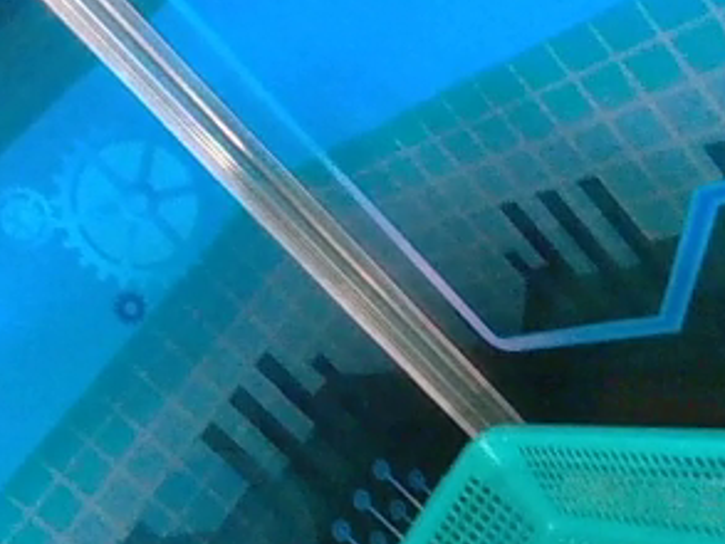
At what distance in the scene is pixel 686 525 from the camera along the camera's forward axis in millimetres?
790

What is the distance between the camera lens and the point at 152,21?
2.818 feet

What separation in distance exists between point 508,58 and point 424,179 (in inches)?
6.76

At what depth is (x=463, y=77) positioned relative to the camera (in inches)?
27.57

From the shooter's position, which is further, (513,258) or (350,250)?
(350,250)

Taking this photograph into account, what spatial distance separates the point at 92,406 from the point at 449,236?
342 millimetres

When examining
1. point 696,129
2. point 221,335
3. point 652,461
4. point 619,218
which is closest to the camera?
point 696,129

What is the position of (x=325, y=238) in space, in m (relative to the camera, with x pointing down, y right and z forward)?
(-0.033, -0.037, 0.944)

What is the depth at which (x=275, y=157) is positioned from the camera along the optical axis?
91.3cm

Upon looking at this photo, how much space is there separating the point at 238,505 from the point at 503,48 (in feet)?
1.55

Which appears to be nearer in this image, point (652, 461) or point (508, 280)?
point (652, 461)

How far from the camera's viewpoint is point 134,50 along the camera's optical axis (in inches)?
34.00

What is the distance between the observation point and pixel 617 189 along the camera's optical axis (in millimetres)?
698

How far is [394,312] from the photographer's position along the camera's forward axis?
975 mm

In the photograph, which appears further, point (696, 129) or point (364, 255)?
point (364, 255)

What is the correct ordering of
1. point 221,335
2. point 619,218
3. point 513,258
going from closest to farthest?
point 619,218 < point 513,258 < point 221,335

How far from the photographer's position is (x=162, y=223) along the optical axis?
34.65 inches

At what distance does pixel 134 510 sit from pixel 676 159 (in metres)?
0.52

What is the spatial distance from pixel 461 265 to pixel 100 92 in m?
0.36

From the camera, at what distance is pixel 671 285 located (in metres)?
0.74

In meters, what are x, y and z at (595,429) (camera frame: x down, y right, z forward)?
(0.129, 0.190, 0.810)

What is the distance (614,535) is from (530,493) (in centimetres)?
9.1

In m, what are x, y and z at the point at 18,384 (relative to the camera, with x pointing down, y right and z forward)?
(0.094, -0.286, 0.791)
